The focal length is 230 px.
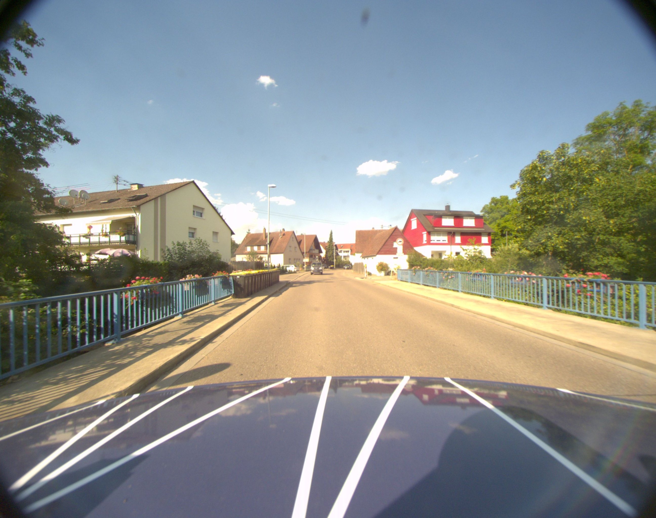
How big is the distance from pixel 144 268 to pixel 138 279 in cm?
154

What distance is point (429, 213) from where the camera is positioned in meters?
36.6

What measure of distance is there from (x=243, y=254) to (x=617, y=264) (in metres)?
55.8

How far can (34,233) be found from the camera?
339 inches

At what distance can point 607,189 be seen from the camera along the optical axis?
12442 mm

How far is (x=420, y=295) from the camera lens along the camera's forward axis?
1142cm

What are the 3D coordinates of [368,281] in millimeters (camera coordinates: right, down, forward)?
(3642, 1882, 21580)

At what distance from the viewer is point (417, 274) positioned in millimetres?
15689

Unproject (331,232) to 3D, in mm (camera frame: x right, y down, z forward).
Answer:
(727, -10080, 78754)

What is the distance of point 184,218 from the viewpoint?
83.0ft

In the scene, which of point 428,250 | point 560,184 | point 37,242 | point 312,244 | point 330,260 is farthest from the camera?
point 330,260

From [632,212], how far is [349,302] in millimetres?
17091

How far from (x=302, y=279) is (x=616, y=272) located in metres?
23.8

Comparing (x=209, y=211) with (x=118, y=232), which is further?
(x=209, y=211)

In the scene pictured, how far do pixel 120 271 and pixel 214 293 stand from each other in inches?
349

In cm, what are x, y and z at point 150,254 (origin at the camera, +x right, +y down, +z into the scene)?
(-1682, -65, 2173)

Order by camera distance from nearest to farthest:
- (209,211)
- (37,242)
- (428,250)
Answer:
(37,242), (209,211), (428,250)

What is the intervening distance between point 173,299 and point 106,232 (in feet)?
77.3

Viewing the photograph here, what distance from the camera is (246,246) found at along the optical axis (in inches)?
2166

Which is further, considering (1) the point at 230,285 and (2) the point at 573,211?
(2) the point at 573,211

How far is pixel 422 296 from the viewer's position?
11.0 m

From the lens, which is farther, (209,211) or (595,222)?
(209,211)

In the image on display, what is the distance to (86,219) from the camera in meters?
22.6
